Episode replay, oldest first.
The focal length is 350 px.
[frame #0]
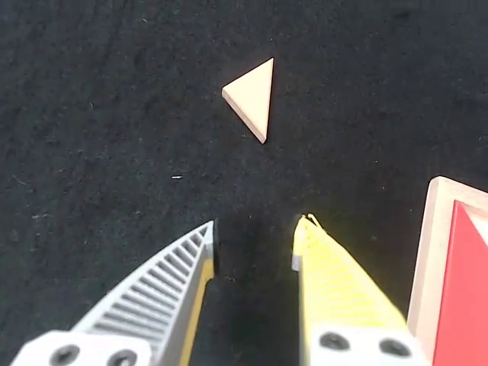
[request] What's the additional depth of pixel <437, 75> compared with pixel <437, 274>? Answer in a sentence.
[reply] From the camera, pixel <437, 75> is more distant than pixel <437, 274> by 4.2 cm.
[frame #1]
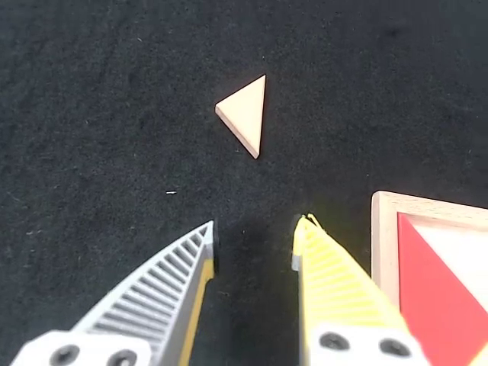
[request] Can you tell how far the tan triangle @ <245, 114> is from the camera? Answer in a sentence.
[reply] Seen from the camera, the tan triangle @ <245, 114> lies at a depth of 18.5 cm.
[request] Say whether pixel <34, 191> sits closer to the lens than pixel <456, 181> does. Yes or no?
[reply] Yes.
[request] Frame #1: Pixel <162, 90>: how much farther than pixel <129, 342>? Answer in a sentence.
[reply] The additional distance from the camera to pixel <162, 90>, beyond pixel <129, 342>, is 11.6 cm.
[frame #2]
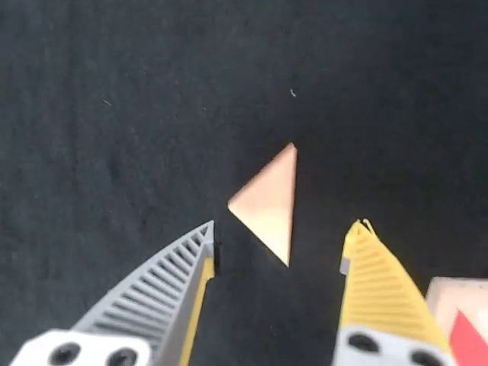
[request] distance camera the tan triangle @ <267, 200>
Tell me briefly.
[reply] The tan triangle @ <267, 200> is at a depth of 13.0 cm.
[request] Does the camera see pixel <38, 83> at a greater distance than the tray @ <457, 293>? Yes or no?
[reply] No.
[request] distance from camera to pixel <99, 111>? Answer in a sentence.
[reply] In this image, the depth of pixel <99, 111> is roughly 12.6 cm.
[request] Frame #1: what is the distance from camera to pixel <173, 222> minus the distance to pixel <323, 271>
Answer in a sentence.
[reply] Pixel <173, 222> sits deeper in the scene than pixel <323, 271>, by 5.7 cm.
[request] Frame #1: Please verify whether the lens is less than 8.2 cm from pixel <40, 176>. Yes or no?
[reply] No.
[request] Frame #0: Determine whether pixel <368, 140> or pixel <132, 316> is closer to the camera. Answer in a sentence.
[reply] When pixel <368, 140> and pixel <132, 316> are compared by distance to the camera, the closer is pixel <132, 316>.
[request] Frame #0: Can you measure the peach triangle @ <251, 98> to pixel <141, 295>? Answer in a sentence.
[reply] distance from the peach triangle @ <251, 98> to pixel <141, 295> is roughly 11.9 cm
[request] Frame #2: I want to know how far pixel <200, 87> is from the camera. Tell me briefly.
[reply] The distance from the camera to pixel <200, 87> is 12.3 cm.
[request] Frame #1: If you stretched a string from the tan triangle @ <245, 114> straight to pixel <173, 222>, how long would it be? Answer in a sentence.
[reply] Measured point to point, the tan triangle @ <245, 114> and pixel <173, 222> are 6.8 cm apart.
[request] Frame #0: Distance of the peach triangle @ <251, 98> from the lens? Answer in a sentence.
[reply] From the lens, the peach triangle @ <251, 98> is about 18.1 cm away.
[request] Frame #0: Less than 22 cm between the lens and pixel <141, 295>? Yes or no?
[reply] Yes.
